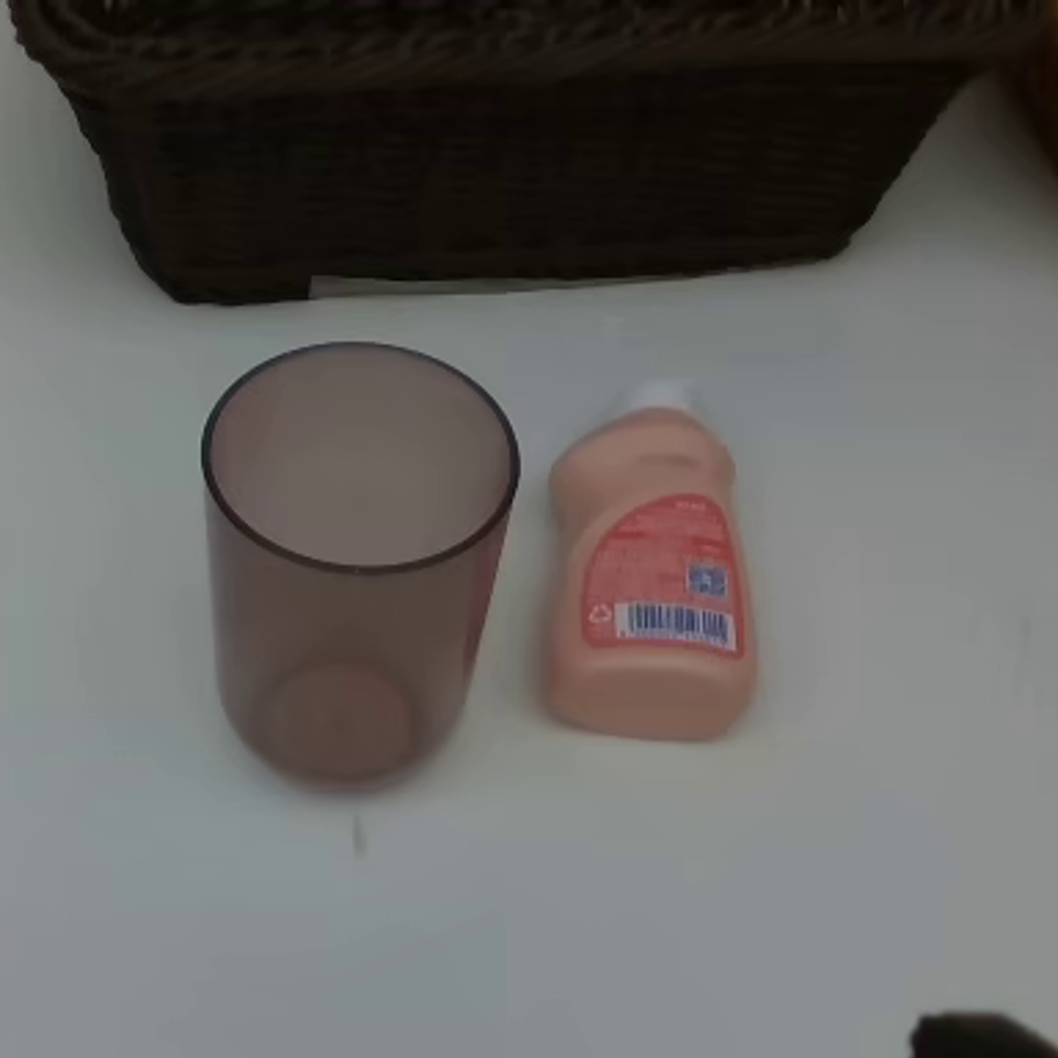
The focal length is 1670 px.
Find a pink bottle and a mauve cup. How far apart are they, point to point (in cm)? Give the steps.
Pink bottle: pixel (651, 648), depth ≈ 41.5 cm
Mauve cup: pixel (359, 461), depth ≈ 37.6 cm
Offset in the image plane ≈ 8.4 cm
Depth offset = 41.5 − 37.6 = 3.9 cm
Total distance = √(offset in the image plane² + depth offset²) = √(8.4² + 3.9²) = 9.3 cm
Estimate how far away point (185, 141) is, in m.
0.462
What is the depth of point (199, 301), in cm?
52.7
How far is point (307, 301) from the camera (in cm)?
53.2
